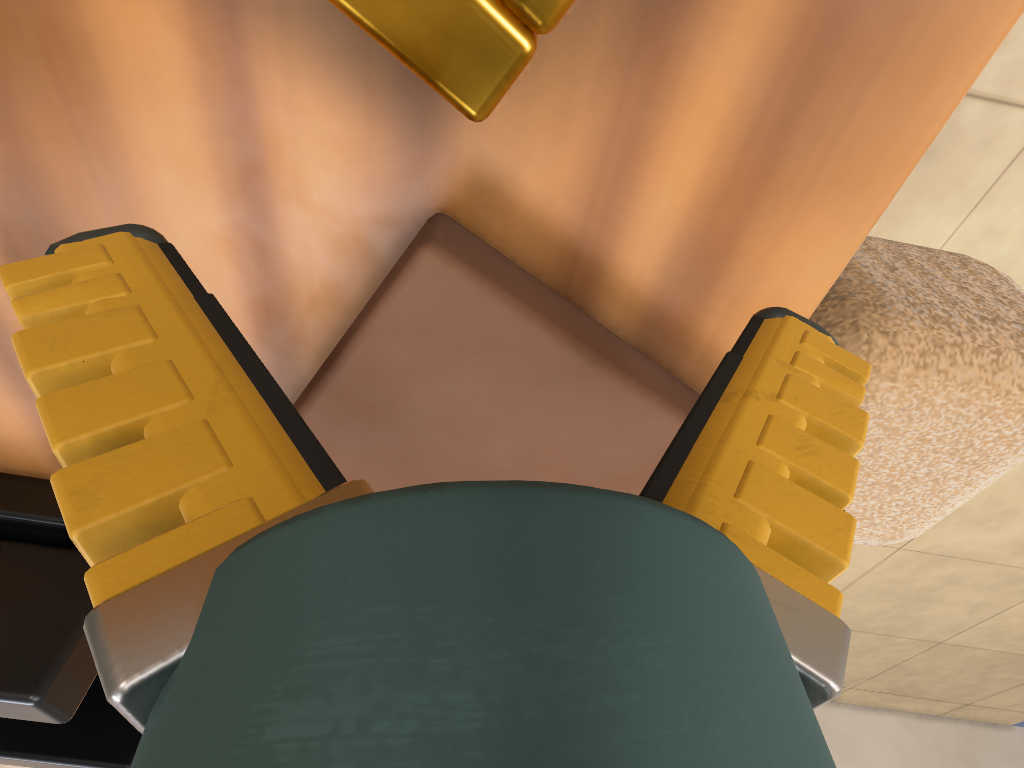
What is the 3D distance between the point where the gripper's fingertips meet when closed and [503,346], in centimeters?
3.9

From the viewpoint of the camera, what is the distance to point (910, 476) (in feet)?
1.634

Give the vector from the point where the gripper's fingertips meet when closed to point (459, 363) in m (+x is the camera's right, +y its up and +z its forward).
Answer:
(-0.008, -0.006, 0.045)

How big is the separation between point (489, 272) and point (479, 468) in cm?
8.0

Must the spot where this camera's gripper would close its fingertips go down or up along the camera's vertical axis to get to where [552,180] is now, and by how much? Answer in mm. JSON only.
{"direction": "up", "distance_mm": 42}

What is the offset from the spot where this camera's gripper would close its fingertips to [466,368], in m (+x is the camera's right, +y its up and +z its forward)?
(-0.006, -0.007, 0.046)

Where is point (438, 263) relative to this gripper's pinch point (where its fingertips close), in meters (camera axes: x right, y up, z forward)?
(-0.012, 0.019, 0.021)

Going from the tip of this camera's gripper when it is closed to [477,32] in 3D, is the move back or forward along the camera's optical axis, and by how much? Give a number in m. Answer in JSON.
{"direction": "back", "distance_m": 0.022}

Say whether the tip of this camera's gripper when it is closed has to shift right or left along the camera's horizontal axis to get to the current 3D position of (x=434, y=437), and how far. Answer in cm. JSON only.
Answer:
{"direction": "left", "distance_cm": 2.0}

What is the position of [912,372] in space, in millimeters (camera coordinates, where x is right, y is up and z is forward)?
(312, 9, 423)

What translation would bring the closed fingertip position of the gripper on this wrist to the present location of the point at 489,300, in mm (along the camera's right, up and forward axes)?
(1, 11, 28)

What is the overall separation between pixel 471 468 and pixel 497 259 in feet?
0.265

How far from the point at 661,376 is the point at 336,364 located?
0.104 metres

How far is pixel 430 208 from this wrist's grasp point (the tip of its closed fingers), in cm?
5.3

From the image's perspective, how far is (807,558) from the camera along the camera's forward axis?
72 mm

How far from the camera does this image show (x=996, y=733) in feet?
9.039

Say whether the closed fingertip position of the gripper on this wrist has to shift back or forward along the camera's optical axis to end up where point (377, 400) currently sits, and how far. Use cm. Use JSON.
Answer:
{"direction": "forward", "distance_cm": 5.9}

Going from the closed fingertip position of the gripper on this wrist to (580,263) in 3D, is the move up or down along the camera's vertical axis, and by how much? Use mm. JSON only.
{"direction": "up", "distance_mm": 24}

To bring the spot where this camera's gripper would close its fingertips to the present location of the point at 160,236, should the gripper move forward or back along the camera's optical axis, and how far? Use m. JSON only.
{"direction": "back", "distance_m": 0.022}

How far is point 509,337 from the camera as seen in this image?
15.4 cm
